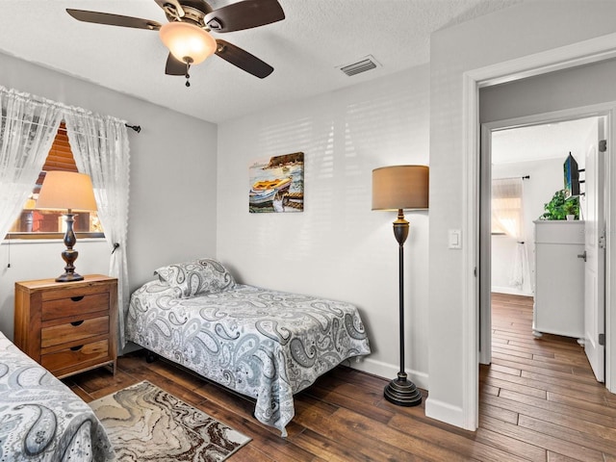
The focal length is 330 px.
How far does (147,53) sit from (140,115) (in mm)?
1003

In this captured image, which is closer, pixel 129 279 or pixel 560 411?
pixel 560 411

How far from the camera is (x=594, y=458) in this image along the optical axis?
174cm

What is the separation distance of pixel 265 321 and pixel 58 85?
2567 millimetres

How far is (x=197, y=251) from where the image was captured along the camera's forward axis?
12.4ft

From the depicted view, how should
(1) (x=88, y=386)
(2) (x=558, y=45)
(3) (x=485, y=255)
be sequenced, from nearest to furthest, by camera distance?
(2) (x=558, y=45) → (1) (x=88, y=386) → (3) (x=485, y=255)

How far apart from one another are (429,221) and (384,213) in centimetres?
63

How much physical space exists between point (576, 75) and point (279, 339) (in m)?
2.87

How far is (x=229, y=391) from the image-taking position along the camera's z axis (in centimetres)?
247

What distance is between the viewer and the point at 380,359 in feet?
9.05

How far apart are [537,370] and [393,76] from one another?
2.78 meters

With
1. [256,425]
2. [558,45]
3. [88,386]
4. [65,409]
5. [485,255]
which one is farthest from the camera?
[485,255]

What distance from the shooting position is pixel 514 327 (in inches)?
161

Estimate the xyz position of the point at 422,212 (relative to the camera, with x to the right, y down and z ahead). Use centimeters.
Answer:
(88, -15, 256)

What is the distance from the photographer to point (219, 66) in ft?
8.47

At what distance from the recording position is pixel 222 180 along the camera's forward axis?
396cm

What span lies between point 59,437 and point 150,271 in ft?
8.08

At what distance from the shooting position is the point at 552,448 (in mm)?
1819

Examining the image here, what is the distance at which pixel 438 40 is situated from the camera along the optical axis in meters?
2.11

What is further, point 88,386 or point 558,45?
point 88,386

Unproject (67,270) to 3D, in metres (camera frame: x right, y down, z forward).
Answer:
(-1.85, 0.31, 2.54)

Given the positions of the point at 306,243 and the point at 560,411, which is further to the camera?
the point at 306,243

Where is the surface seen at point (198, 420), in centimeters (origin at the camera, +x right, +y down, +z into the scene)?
(-69, 119, 208)
